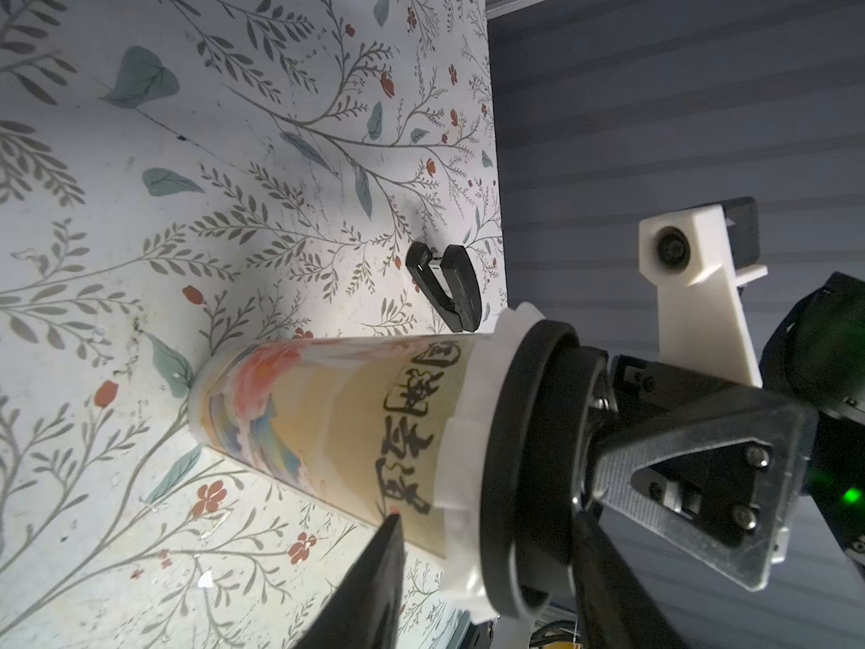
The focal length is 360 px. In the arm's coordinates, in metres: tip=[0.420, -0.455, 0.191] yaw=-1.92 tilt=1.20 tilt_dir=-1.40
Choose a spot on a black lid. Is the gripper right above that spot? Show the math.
Black lid: pixel (527, 467)
Spot straight below the gripper: (483, 530)
Gap right in the picture ≈ 0.001 m
Gap up in the picture ≈ 0.017 m
Picture right, in the arm's axes = (cos(yaw), sin(yaw)) = (cos(-1.92), sin(-1.92)) = (-0.342, -0.940)
Picture up, in the arm's axes = (-sin(yaw), cos(yaw)) = (0.940, -0.342)
Move = gap right * picture right + gap up * picture up = 0.001 * (-0.342, -0.940) + 0.017 * (0.940, -0.342) = (0.016, -0.007) m
New position = tip + move = (0.420, -0.455) + (0.016, -0.007) = (0.436, -0.462) m
Length of the move = sqrt(0.016^2 + (-0.007)^2) = 0.017 m
Lined up (within 0.02 m)? 0.017 < 0.02, so yes
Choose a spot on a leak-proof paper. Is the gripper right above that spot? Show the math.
Leak-proof paper: pixel (468, 450)
Spot straight below the gripper: (483, 530)
Gap right in the picture ≈ -0.004 m
Gap up in the picture ≈ 0.021 m
Picture right, in the arm's axes = (cos(yaw), sin(yaw)) = (cos(-1.92), sin(-1.92)) = (-0.342, -0.940)
Picture up, in the arm's axes = (-sin(yaw), cos(yaw)) = (0.940, -0.342)
Move = gap right * picture right + gap up * picture up = -0.004 * (-0.342, -0.940) + 0.021 * (0.940, -0.342) = (0.021, -0.003) m
New position = tip + move = (0.420, -0.455) + (0.021, -0.003) = (0.441, -0.458) m
Length of the move = sqrt(0.021^2 + (-0.003)^2) = 0.021 m
Lined up (within 0.02 m)? 0.021 >= 0.02, so no
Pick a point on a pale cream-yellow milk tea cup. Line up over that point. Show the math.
Pale cream-yellow milk tea cup: pixel (325, 417)
Spot straight below the gripper: (483, 530)
Gap right in the picture ≈ 0.003 m
Gap up in the picture ≈ 0.022 m
Picture right, in the arm's axes = (cos(yaw), sin(yaw)) = (cos(-1.92), sin(-1.92)) = (-0.342, -0.940)
Picture up, in the arm's axes = (-sin(yaw), cos(yaw)) = (0.940, -0.342)
Move = gap right * picture right + gap up * picture up = 0.003 * (-0.342, -0.940) + 0.022 * (0.940, -0.342) = (0.020, -0.010) m
New position = tip + move = (0.420, -0.455) + (0.020, -0.010) = (0.440, -0.465) m
Length of the move = sqrt(0.020^2 + (-0.010)^2) = 0.022 m
Lined up to begin with (within 0.02 m)? 0.022 >= 0.02, so no
